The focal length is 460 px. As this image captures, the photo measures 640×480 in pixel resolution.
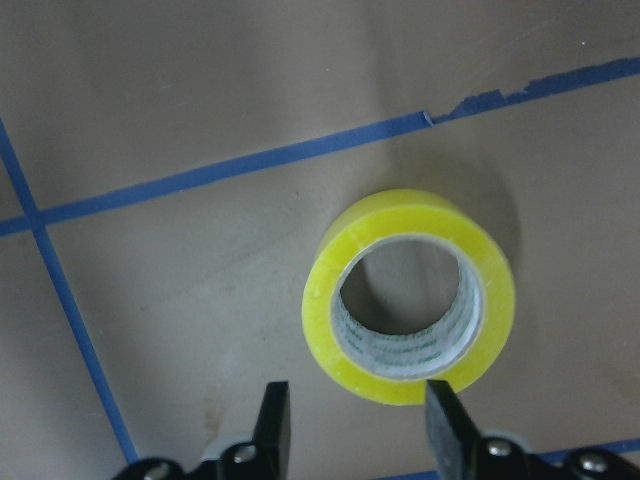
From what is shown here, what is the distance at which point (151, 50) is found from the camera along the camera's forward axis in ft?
0.868

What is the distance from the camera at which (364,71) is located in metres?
0.259

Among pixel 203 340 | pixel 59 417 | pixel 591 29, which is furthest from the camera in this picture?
pixel 59 417

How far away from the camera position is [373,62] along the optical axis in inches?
10.13

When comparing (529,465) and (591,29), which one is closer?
(529,465)

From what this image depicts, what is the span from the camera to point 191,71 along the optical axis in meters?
0.266

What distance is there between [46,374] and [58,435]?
2.02 inches

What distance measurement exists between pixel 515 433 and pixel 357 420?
10.7 centimetres

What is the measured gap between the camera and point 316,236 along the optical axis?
28.7 cm

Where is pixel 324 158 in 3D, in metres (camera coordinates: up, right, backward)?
(0.046, -0.001, -0.274)

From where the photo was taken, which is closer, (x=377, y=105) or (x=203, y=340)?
(x=377, y=105)

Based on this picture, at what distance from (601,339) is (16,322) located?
0.389 meters

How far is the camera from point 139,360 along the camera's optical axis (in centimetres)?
31.9

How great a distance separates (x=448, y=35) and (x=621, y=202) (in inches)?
5.46

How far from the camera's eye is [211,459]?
33.1cm

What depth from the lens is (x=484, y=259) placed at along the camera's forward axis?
0.741 ft

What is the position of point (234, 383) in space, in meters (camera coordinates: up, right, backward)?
(-0.101, -0.063, -0.318)

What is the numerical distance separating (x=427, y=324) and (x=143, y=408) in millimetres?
209

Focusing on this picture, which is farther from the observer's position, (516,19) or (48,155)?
(48,155)

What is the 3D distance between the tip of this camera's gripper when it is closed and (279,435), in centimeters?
4.5

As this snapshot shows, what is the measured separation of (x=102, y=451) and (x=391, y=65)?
0.337 metres

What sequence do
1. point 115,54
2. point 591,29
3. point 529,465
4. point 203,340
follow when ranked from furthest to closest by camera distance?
point 203,340 > point 115,54 > point 591,29 > point 529,465

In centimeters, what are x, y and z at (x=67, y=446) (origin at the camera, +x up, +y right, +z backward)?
(-15.7, -19.3, -34.4)

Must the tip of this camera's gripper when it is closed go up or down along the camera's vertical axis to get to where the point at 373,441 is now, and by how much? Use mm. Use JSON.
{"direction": "down", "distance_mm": 83}

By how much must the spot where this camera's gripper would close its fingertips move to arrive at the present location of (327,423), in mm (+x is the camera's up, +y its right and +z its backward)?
(-70, -10, -162)

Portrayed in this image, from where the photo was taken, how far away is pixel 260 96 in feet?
0.875

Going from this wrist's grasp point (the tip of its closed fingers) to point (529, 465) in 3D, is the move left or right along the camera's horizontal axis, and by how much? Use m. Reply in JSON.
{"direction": "right", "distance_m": 0.036}
